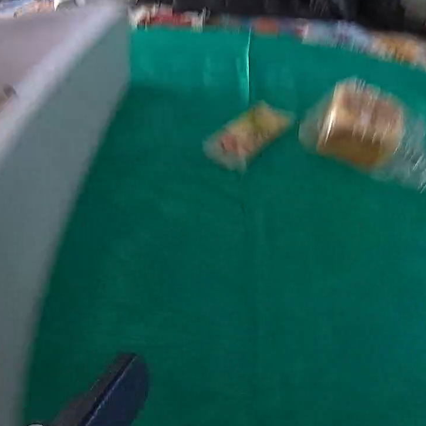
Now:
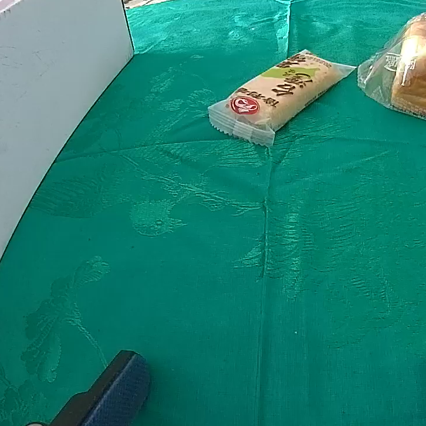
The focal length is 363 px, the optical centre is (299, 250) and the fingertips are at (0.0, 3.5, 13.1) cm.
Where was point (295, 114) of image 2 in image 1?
[259, 154]
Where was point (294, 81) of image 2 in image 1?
[257, 129]
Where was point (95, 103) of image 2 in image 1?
[107, 130]
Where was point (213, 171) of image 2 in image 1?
[200, 197]
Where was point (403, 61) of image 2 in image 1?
[326, 125]
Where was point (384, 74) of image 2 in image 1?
[314, 132]
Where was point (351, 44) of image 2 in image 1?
[294, 94]
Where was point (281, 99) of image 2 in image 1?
[250, 143]
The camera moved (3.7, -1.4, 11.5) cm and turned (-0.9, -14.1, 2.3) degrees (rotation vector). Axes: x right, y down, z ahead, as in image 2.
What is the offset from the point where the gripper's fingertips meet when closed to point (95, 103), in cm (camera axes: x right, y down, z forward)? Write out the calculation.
Match in image 1: (107, 130)
Lens distortion: significant, but it mostly cancels in the depth
Corrected for the turn = (107, 130) rotated by (0.9, 14.1, -2.3) degrees = (205, 140)
Shift in x = 205 - 95 = 110 px
Pixels from centre = 205 - 299 = -94 px
Depth = (focal length × move right - pixels from centre × move ahead) / shift = (363 × 3.7 - (-94) × 11.5) / 110 = (1343.1 - (-1081)) / 110 = 2424.1 / 110 = 22.0 cm
Right of the camera ≈ -15.0 cm
Down from the camera ≈ -10.8 cm
Offset = (right, down, depth) - fingertips = (-15.0, -10.8, 22.0) - (0.0, 3.5, 13.1) = (-15.0, -14.3, 8.9) cm
Between the fingers? no
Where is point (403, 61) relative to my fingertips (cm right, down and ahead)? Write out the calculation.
Match in image 1: (326, 125)
Lens distortion: too large to triangulate
Depth ≈ 17.5 cm
Right of the camera ≈ 5.8 cm
Down from the camera ≈ -10.4 cm
Offset = (right, down, depth) - fingertips = (5.8, -10.4, 17.5) - (0.0, 3.5, 13.1) = (5.8, -13.9, 4.4) cm
Between the fingers? no
